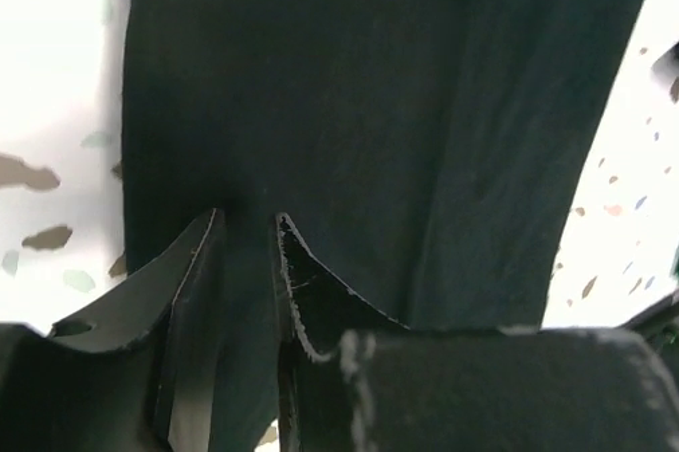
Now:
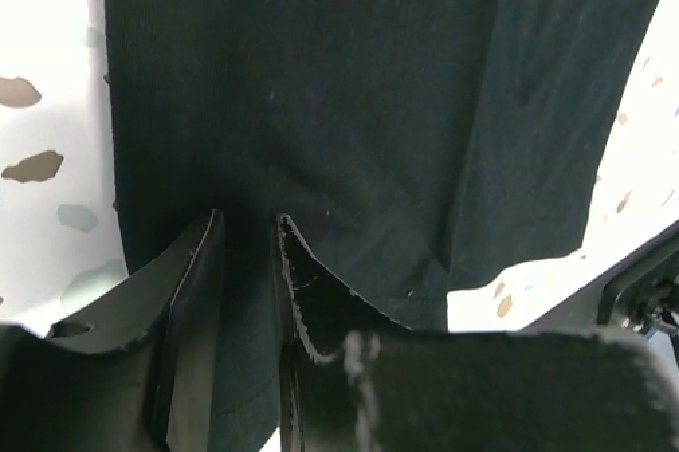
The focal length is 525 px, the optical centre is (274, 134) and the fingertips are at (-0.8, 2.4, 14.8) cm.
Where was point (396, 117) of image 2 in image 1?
[361, 205]
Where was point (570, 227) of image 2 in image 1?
[529, 310]
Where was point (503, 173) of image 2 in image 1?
[462, 257]
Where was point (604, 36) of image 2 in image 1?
[555, 140]
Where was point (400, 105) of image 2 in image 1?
[364, 195]
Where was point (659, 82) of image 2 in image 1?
[615, 180]
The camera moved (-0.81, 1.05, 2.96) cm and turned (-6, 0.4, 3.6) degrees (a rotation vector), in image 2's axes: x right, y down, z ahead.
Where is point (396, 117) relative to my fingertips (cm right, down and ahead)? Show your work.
In image 1: (361, 205)
Lens distortion: small
Corrected for the turn = (361, 205) rotated by (6, -0.4, -3.6) degrees = (359, 144)
Parallax in x = 359 - 396 = -37 px
Pixels from centre = 359 - 274 = 85 px
Depth = (focal length * move right - pixels from centre * move ahead) / parallax = (525 * (-0.81) - 85 * 2.96) / (-37) = (-425.25 - 251.6) / (-37) = -676.85 / (-37) = 18.3 cm
Right of the camera = (x - centre x) * depth / focal length = (396 - 274) * 18.3 / 525 = 4.3 cm
Down from the camera = (y - centre y) * depth / focal length = (117 - 134) * 18.3 / 525 = -0.6 cm
Offset = (right, down, depth) - fingertips = (4.3, -0.6, 18.3) - (-0.8, 2.4, 14.8) = (5.1, -3.0, 3.5) cm
Between the fingers? no
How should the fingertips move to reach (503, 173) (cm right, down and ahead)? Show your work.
In image 1: (462, 257)
Lens distortion: small
Corrected for the turn = (462, 257) rotated by (6, -0.4, -3.6) degrees = (460, 188)
Parallax in x = 460 - 503 = -43 px
Pixels from centre = 460 - 274 = 186 px
Depth = (focal length * move right - pixels from centre * move ahead) / parallax = (525 * (-0.81) - 186 * 2.96) / (-43) = (-425.25 - 550.56) / (-43) = -975.81 / (-43) = 22.7 cm
Right of the camera = (x - centre x) * depth / focal length = (503 - 274) * 22.7 / 525 = 9.9 cm
Down from the camera = (y - centre y) * depth / focal length = (173 - 134) * 22.7 / 525 = 1.7 cm
Offset = (right, down, depth) - fingertips = (9.9, 1.7, 22.7) - (-0.8, 2.4, 14.8) = (10.7, -0.7, 7.9) cm
Between the fingers? no
